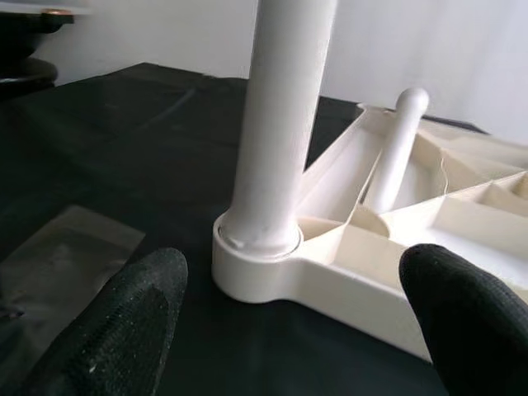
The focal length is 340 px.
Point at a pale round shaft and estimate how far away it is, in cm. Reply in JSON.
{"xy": [294, 28], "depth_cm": 13.8}
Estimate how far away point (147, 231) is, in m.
0.261
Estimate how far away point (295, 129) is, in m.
0.161
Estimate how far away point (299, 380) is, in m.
0.171
